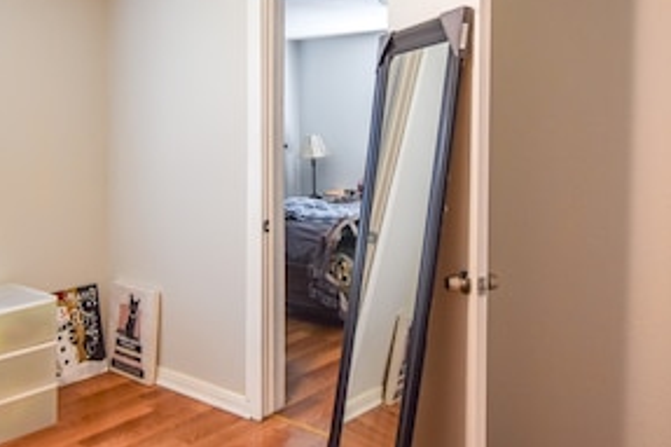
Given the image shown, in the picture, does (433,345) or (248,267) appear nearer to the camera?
(433,345)

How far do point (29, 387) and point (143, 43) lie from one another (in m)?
1.83

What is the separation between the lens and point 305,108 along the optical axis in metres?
7.44

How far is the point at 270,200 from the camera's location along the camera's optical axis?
3186 mm

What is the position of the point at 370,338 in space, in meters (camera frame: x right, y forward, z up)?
(0.11, 2.53, -0.40)

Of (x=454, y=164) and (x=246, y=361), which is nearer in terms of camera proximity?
(x=454, y=164)

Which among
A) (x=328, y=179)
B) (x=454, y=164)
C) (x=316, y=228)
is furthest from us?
(x=328, y=179)

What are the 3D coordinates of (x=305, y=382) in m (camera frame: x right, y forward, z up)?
(-0.19, 3.79, -0.84)

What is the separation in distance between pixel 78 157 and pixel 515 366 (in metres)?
2.52

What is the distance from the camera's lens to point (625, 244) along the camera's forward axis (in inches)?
89.7

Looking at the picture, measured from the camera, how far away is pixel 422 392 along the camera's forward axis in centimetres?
247

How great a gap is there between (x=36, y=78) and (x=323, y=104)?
4217mm

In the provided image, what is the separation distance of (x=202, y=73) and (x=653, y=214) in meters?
2.09

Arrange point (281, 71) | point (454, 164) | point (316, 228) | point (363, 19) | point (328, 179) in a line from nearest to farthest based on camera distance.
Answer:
1. point (454, 164)
2. point (281, 71)
3. point (316, 228)
4. point (363, 19)
5. point (328, 179)

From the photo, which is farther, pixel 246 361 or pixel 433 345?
pixel 246 361

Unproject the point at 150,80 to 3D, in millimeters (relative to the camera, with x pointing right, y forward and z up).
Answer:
(-1017, 3530, 781)

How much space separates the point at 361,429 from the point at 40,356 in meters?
1.52

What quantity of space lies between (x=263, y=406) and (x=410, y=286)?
4.44 ft

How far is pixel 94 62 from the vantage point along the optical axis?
3666mm

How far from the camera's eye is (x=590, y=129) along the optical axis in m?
2.28

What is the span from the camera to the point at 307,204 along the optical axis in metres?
5.87

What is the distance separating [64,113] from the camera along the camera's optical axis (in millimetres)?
3561

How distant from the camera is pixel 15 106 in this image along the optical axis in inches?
131
